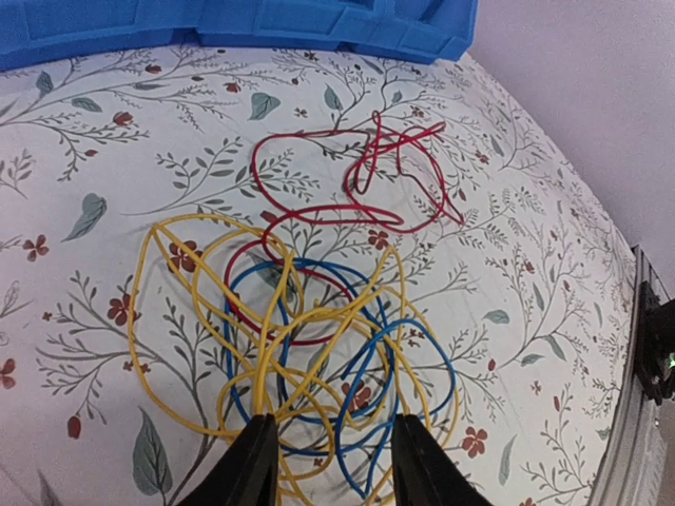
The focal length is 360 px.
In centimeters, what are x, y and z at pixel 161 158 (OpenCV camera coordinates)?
(-8.8, -4.6, 16.6)

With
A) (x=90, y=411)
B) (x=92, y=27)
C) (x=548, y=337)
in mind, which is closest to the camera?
(x=90, y=411)

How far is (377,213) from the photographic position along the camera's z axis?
21.0 cm

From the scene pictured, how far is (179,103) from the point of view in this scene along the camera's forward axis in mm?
189

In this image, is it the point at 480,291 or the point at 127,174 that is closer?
the point at 127,174

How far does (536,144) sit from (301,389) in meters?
0.447

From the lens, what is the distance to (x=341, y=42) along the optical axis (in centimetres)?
30.5

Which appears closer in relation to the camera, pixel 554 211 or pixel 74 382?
pixel 74 382

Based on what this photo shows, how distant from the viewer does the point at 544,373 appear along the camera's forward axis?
20.6 cm

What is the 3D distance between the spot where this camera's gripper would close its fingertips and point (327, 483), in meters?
0.051

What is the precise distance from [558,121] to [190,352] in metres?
0.619

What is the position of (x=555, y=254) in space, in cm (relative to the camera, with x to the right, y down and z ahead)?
(20.4, 0.6, 28.9)

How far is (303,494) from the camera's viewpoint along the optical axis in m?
0.114

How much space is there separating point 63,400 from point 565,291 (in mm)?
345

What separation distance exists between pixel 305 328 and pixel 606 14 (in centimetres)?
61.9

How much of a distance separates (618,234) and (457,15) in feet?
1.282

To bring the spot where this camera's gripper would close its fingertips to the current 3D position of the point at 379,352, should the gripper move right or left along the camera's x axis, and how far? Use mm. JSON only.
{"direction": "right", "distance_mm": 21}

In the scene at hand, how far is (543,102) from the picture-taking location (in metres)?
0.500

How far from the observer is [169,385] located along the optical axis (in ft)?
0.387

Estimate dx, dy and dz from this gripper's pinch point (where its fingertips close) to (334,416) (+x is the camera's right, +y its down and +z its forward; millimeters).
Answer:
(0, 18, 45)

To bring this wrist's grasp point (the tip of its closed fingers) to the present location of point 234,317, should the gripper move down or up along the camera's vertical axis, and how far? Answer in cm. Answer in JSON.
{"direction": "up", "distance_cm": 2.3}

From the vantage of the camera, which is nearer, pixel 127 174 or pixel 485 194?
pixel 127 174

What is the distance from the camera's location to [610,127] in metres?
0.436

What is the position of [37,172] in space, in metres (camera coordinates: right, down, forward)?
(-0.143, -0.037, 0.130)

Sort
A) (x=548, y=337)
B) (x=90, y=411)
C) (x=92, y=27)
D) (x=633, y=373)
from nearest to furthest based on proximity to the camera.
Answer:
(x=90, y=411), (x=92, y=27), (x=548, y=337), (x=633, y=373)

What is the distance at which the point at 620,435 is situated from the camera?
0.692 ft

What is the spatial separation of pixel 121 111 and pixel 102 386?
0.147 meters
